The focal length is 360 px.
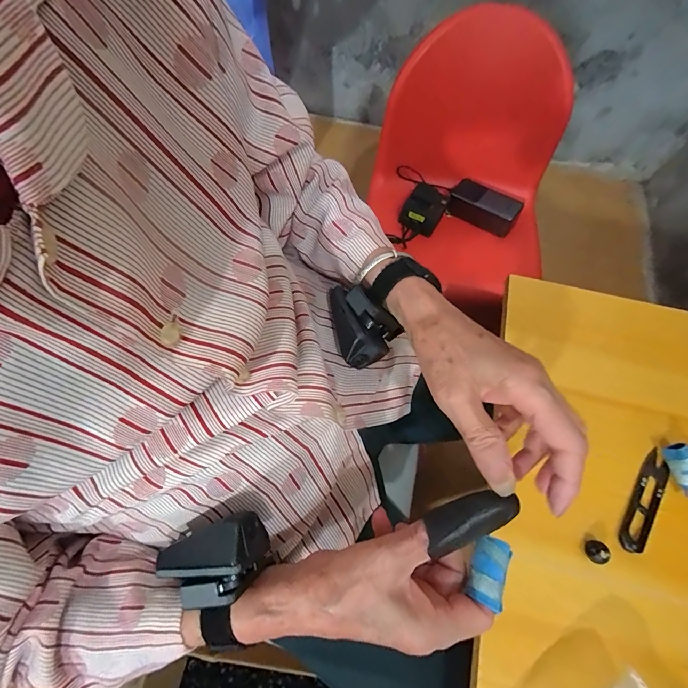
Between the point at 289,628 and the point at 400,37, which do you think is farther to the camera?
the point at 400,37

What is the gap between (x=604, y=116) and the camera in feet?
3.473

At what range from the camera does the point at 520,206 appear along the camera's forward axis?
2.206ft

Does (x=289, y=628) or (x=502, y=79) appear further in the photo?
(x=502, y=79)

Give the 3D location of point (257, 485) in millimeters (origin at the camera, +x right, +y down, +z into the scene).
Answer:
(-61, 100, 250)

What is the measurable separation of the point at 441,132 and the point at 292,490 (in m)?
0.714

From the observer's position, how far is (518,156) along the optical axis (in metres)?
0.675

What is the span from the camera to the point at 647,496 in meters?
0.334

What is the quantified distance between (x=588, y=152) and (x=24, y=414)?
4.937ft

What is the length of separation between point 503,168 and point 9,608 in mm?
855

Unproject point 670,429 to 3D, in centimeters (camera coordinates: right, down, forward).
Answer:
(32.3, 8.5, 35.8)

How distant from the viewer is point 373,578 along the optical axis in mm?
202

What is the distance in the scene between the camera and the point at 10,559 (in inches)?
7.57

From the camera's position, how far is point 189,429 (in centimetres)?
21.1

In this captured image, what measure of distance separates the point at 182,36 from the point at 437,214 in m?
0.575

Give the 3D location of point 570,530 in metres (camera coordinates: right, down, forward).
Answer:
(0.202, 0.167, 0.321)

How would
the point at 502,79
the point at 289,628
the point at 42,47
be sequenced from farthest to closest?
the point at 502,79, the point at 289,628, the point at 42,47

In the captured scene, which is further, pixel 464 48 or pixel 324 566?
pixel 464 48

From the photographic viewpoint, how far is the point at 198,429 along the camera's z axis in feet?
0.698

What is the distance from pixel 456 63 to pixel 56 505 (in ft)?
2.659

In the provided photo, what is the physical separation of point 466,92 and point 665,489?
0.677 metres

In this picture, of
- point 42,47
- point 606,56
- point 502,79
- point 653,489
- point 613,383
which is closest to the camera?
point 42,47

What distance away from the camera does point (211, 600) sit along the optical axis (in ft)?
0.665
